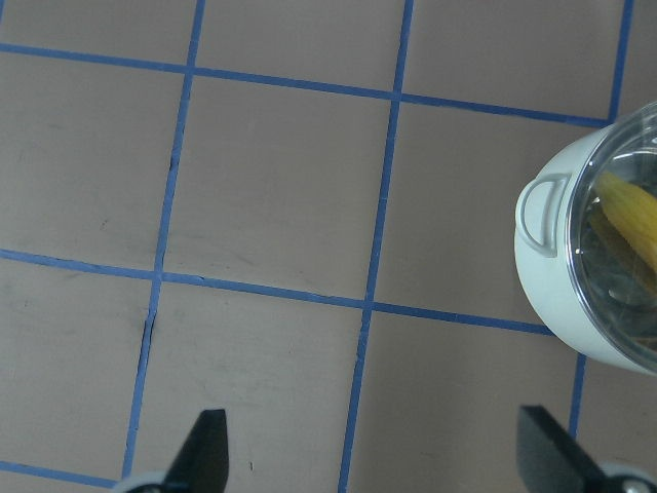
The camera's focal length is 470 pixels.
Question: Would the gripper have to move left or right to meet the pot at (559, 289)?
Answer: Right, no doubt.

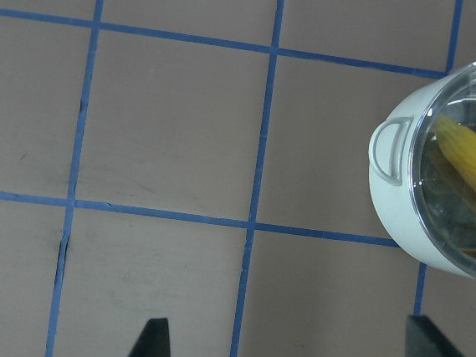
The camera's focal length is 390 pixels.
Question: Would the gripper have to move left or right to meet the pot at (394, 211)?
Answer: Right, no doubt.

